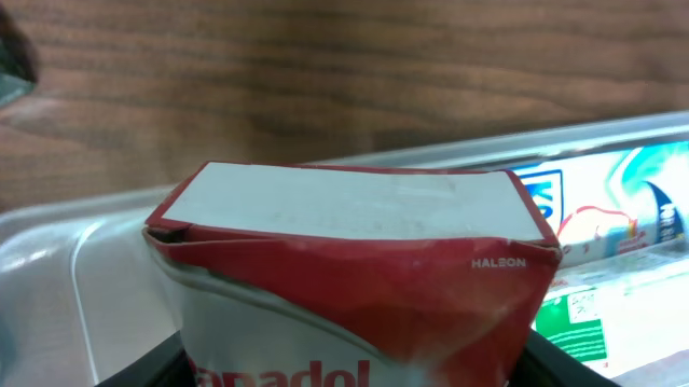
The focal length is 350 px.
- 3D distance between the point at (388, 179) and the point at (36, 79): 18.4 cm
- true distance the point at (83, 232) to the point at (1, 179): 4.2 cm
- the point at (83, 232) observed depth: 17.1 cm
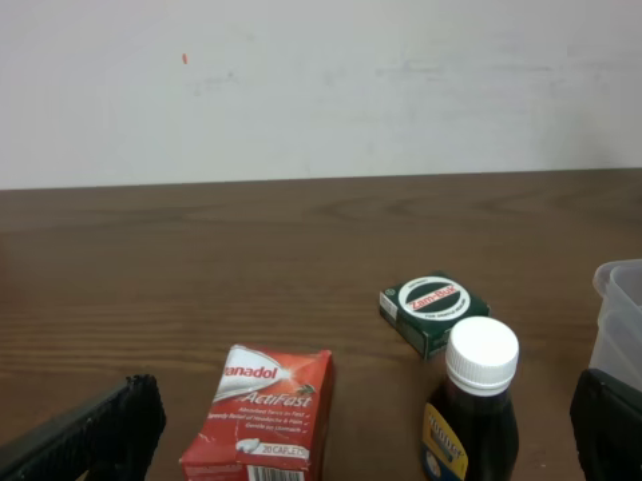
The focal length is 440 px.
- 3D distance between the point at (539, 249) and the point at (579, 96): 24.8 cm
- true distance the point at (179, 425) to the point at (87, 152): 50.3 cm
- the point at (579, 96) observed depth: 53.6 cm
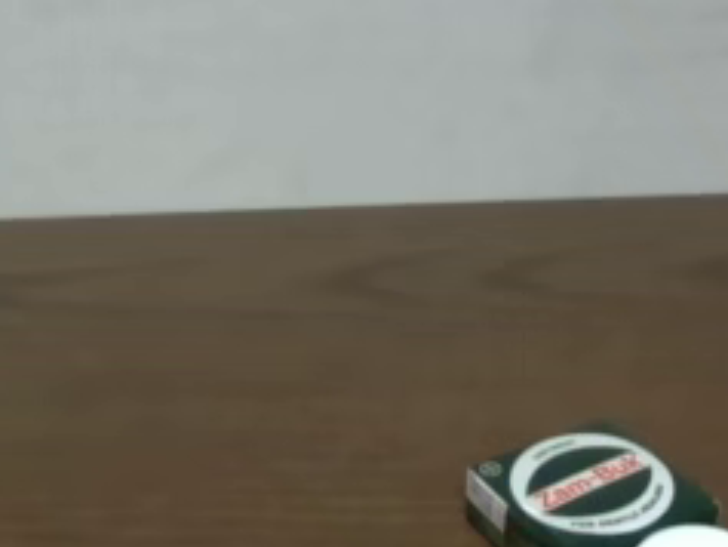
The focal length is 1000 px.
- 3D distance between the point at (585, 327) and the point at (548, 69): 17.9 cm
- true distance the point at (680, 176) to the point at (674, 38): 8.5 cm
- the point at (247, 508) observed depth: 38.2 cm
